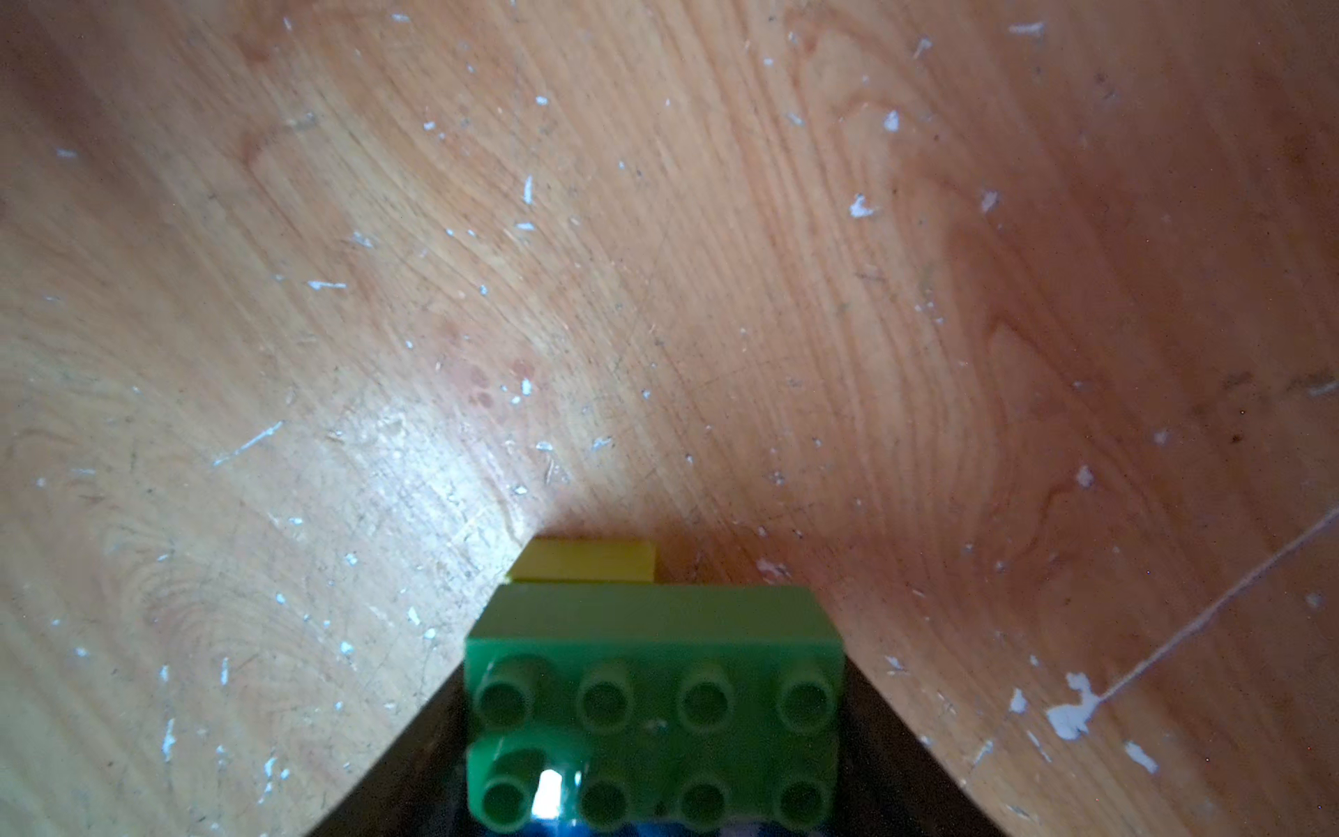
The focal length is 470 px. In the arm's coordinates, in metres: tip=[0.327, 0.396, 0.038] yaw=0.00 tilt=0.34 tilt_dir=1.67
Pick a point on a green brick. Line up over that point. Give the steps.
Green brick: pixel (652, 695)
Spot straight below the gripper: (660, 678)
Error right in the picture ≈ 0.000 m
Error up in the picture ≈ 0.012 m (as if seen from straight overhead; perspective puts the point's pixel below the landing spot)
Picture right, in the arm's axes = (cos(yaw), sin(yaw)) = (cos(0.00), sin(0.00)) = (1.000, 0.000)
Picture up, in the arm's axes = (-sin(yaw), cos(yaw)) = (0.000, 1.000)
Move = error right × picture right + error up × picture up = 0.000 × (1.000, 0.000) + 0.012 × (0.000, 1.000) = (0.000, 0.012) m
Target = tip + move = (0.327, 0.396) + (0.000, 0.012) = (0.327, 0.408) m
Distance to move = √(0.000² + 0.012²) = 0.012 m
Lined up before moving (within 0.02 m)? 0.012 < 0.02, so yes
